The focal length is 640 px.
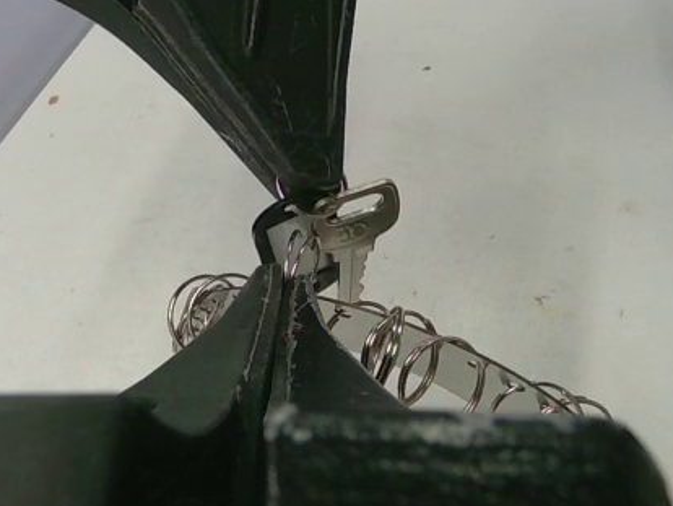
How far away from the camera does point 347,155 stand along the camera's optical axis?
0.56 metres

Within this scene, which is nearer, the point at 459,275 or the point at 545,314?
the point at 545,314

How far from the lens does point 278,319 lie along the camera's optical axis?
0.11m

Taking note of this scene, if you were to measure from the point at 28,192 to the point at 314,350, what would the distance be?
2.049 ft

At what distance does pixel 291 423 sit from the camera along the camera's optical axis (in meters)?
0.03

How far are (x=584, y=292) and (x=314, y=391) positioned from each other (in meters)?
0.39

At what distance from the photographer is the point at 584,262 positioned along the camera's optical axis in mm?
449

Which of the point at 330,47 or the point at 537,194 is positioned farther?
the point at 537,194

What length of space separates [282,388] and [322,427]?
0.167 feet

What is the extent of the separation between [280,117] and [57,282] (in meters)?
0.47

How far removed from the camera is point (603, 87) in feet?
1.75

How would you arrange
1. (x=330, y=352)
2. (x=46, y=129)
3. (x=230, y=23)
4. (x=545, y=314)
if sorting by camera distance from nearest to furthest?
(x=330, y=352), (x=230, y=23), (x=545, y=314), (x=46, y=129)

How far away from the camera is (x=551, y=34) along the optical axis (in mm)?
585

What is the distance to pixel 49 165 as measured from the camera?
651mm

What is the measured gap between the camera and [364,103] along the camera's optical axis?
1.935 feet

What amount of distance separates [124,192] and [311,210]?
49.1 cm

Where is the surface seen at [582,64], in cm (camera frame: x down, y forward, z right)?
(-16.4, 55.4, 21.3)

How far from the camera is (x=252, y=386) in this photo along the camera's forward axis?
3.25 inches

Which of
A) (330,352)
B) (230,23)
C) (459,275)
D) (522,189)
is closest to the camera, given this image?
(330,352)

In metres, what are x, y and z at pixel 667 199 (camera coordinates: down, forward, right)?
(-0.038, 0.461, 0.234)

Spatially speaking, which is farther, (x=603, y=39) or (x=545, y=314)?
(x=603, y=39)

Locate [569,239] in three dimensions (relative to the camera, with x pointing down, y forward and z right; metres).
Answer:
(-0.010, 0.461, 0.165)

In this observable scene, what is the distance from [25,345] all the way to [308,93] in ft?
1.52
